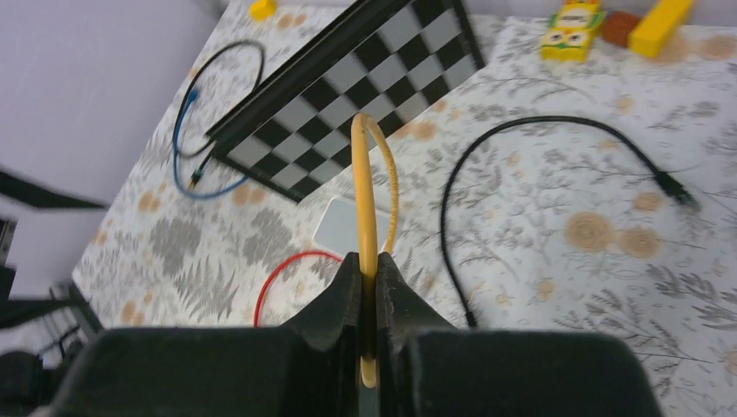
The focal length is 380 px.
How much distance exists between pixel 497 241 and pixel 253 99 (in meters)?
0.301

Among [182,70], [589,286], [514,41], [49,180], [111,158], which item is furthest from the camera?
[182,70]

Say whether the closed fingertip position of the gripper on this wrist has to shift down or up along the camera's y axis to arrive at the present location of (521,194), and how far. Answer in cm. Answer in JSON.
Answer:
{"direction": "up", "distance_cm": 3.8}

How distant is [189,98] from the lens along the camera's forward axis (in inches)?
31.16

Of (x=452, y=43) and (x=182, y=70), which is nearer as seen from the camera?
(x=452, y=43)

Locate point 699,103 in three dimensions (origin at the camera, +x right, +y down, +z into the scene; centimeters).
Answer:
(30.0, -10.0, 34.1)

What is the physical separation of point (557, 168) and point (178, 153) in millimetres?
686

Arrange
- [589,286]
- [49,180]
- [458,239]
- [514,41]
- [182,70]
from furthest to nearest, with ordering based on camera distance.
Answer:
1. [182,70]
2. [49,180]
3. [514,41]
4. [458,239]
5. [589,286]

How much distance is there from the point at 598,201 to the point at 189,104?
30.43 inches

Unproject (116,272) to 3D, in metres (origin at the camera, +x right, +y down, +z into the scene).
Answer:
(-0.495, 0.115, 0.720)

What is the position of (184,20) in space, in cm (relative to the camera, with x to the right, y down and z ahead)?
(-42.5, -43.6, 84.3)

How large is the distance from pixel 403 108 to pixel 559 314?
0.290 m

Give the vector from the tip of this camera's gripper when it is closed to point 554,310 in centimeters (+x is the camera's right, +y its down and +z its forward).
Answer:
(16.9, 7.2, 19.5)

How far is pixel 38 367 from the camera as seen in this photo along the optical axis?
0.569 m

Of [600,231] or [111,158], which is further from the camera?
[111,158]

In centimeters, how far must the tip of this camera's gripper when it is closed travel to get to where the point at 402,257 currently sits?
29.2

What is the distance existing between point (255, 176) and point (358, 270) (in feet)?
1.259

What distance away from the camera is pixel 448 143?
0.455 metres

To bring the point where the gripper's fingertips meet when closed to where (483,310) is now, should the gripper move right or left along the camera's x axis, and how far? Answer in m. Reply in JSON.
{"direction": "right", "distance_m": 0.112}

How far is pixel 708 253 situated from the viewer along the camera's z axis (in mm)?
304

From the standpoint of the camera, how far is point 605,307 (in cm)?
32.6

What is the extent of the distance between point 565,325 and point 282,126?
0.350 metres

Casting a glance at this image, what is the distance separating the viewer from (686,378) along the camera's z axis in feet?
0.942

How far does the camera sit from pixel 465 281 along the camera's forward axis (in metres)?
0.393

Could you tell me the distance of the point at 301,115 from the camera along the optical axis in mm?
420

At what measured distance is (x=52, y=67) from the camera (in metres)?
0.700

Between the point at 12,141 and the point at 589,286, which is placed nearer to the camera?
the point at 589,286
